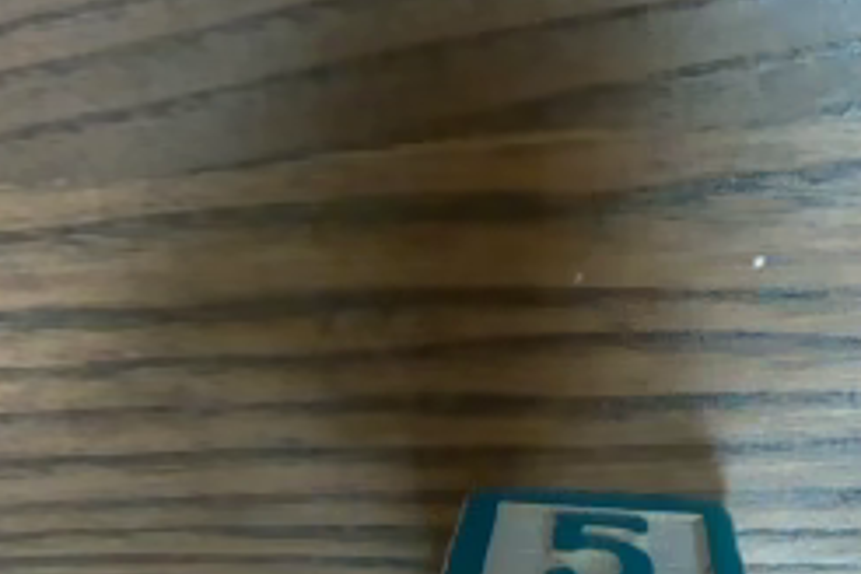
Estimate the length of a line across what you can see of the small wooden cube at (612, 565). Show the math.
Actual size ≈ 2.9 cm
Opposite edges: (449, 556), (739, 573)
Apparent size = √((739 − 449)² + (573 − 556)²) = 290 px
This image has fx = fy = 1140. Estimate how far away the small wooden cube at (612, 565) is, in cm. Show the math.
Distance = focal length × actual size ÷ apparent size = 1140 × 2.9 ÷ 290 = 11.4 cm
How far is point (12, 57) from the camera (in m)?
0.12
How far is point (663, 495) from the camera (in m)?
0.13
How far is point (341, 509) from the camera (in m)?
0.13
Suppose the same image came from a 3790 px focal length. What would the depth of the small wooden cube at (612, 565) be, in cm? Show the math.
Distance = focal length × actual size ÷ apparent size = 3790 × 2.9 ÷ 290 = 37.9 cm
